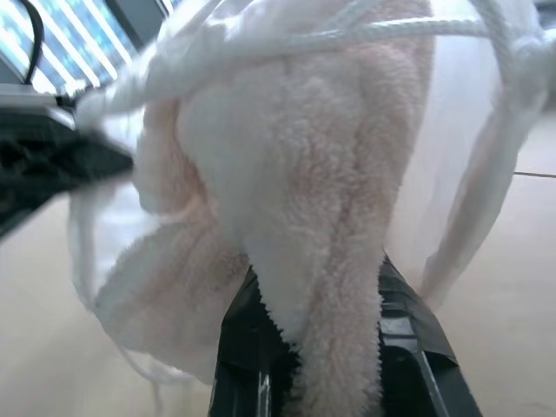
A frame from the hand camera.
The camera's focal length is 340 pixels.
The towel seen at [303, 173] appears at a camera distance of 0.057 meters.
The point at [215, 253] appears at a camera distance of 0.093 meters.
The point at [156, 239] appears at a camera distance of 0.099 meters.
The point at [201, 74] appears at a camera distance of 0.068 meters.
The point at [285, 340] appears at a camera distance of 0.055 meters.
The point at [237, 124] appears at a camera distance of 0.061 meters.
